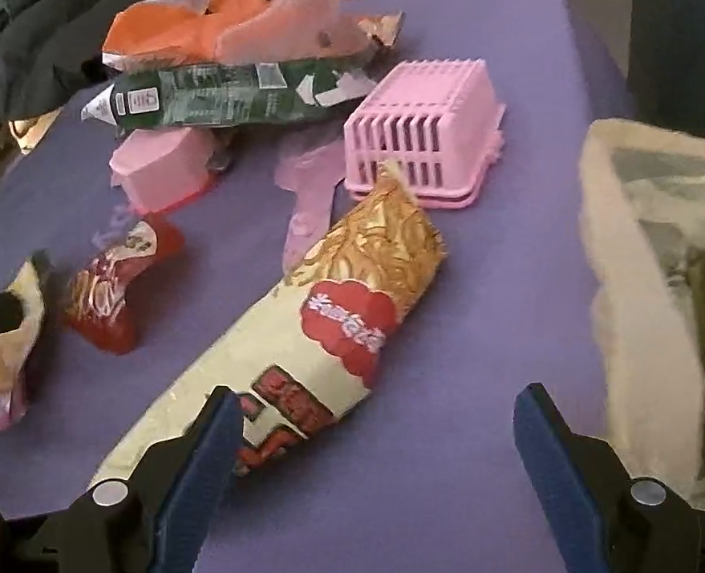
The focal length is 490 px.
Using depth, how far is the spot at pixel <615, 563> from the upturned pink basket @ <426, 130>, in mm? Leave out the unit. 163
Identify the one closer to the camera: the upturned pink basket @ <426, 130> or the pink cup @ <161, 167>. upturned pink basket
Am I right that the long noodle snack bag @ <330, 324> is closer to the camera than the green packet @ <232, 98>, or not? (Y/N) Y
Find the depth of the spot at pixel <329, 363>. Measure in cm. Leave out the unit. 14.7
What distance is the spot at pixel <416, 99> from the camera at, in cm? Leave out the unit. 19.8
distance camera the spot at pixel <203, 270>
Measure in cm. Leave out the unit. 22.5
